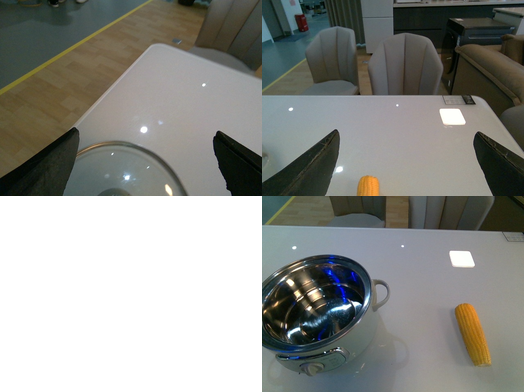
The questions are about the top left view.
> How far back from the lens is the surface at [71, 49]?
1.803 m
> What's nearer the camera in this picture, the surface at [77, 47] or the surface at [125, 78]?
the surface at [125, 78]
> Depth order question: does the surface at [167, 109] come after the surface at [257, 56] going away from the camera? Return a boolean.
false
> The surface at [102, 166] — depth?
0.286 m
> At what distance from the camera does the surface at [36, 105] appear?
1.243 m
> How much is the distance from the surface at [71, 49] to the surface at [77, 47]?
0.073 m
